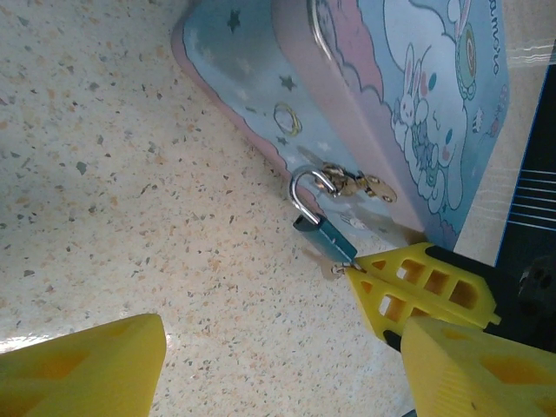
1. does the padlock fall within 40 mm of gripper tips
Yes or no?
No
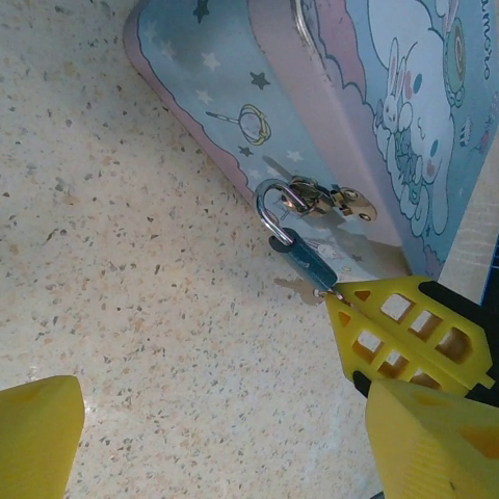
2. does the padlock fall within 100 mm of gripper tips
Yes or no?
Yes
